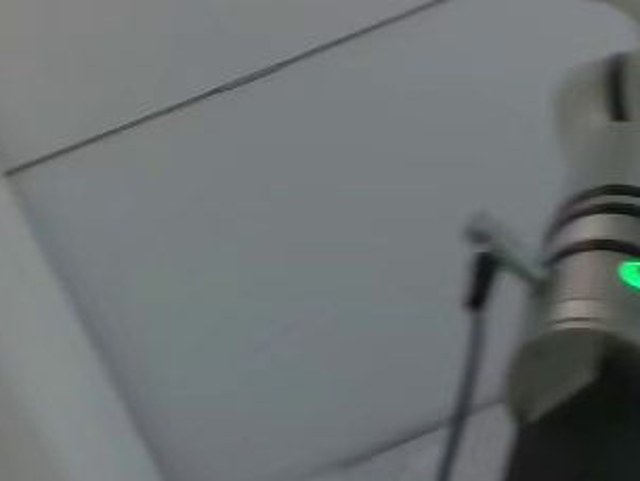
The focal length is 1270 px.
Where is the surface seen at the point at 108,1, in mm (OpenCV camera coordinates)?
(-145, -164, 888)

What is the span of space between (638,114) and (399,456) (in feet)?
1.846

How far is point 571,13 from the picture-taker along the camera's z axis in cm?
95.4

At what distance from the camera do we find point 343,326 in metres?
1.020

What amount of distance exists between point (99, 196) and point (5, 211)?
0.326 ft

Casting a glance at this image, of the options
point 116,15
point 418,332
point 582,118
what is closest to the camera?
point 582,118

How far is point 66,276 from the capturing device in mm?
958

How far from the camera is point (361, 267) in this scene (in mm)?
1003

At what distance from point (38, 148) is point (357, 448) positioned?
1.198 ft

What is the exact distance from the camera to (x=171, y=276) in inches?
38.43

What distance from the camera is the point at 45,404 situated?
0.707 metres

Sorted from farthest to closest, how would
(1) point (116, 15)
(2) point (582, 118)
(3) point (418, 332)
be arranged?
(3) point (418, 332), (1) point (116, 15), (2) point (582, 118)

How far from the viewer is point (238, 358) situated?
3.325ft

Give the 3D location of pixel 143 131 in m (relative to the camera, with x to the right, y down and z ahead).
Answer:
(-0.127, -0.079, 0.930)

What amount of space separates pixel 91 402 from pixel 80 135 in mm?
194

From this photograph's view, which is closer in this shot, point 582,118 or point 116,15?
point 582,118

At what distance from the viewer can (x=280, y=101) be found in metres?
0.939

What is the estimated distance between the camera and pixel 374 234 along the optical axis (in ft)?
3.260

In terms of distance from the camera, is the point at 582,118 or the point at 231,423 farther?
the point at 231,423

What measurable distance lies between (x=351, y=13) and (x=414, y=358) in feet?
0.959

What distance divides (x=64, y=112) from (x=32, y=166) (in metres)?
0.046

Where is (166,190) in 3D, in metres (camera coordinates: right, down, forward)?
(-0.113, -0.037, 0.950)

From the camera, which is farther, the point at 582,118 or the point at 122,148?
the point at 122,148
